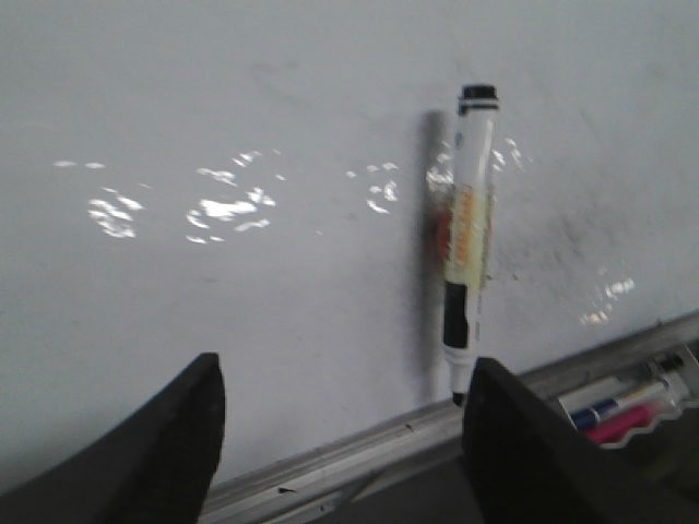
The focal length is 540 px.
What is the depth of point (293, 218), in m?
0.204
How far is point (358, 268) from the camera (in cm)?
22.2
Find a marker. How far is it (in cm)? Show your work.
Location: (472, 204)
Endpoints: (454, 401), (481, 85)
Size in pixels = sqrt((481 - 454)**2 + (401 - 85)**2) = 317 px
True size ~ 13.6 cm
Depth = focal length * true size / size in pixels = 540 * 13.6 / 317 = 23.2 cm
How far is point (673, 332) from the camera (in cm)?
34.8
